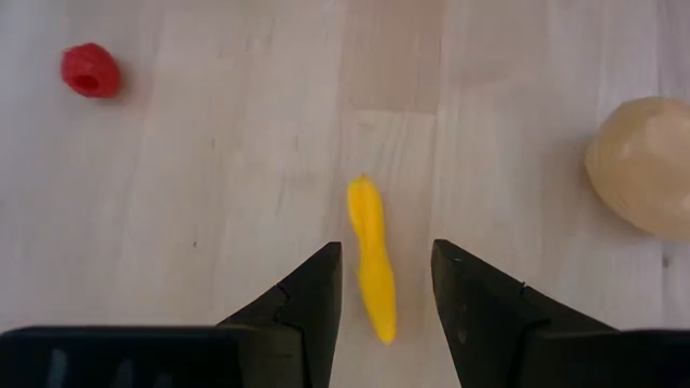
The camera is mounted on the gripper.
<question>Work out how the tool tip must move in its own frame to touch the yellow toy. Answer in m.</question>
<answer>0.001 to the left / 0.019 down / 0.032 forward</answer>
